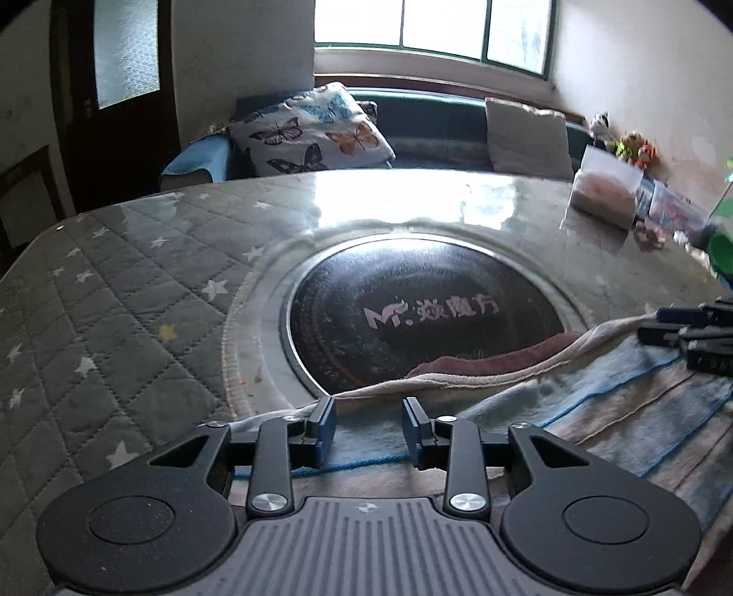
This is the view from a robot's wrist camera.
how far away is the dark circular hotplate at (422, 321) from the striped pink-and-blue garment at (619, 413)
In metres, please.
0.167

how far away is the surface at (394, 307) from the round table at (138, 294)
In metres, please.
0.234

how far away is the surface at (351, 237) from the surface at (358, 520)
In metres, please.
0.316

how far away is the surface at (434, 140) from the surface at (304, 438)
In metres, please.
1.924

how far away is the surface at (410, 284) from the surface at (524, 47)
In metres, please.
3.163

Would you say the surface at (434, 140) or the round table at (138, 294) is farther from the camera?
surface at (434, 140)

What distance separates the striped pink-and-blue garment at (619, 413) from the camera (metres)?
0.187

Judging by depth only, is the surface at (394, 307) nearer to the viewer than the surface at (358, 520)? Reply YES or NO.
NO

